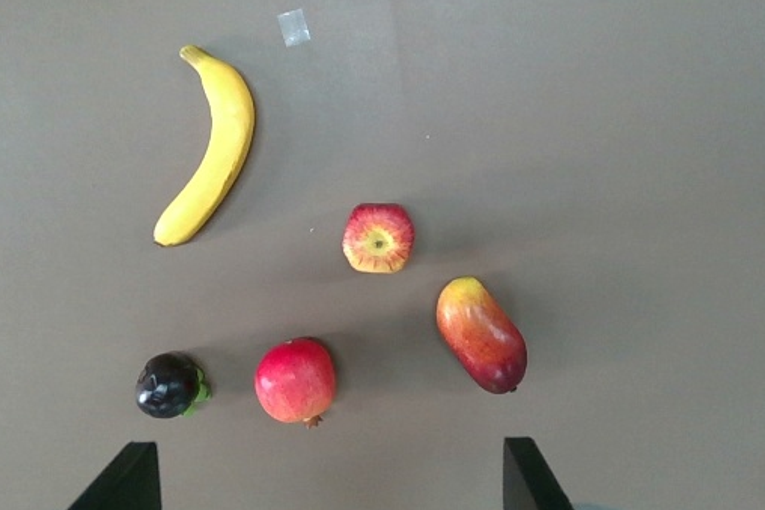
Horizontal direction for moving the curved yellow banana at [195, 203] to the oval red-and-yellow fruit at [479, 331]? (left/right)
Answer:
right
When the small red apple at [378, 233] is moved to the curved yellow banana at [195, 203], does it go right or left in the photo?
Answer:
left
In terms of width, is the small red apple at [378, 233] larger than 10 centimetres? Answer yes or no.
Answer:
No
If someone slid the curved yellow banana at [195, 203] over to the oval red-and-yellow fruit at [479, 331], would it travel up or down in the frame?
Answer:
down
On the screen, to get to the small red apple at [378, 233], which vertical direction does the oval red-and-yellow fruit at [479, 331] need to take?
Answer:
up
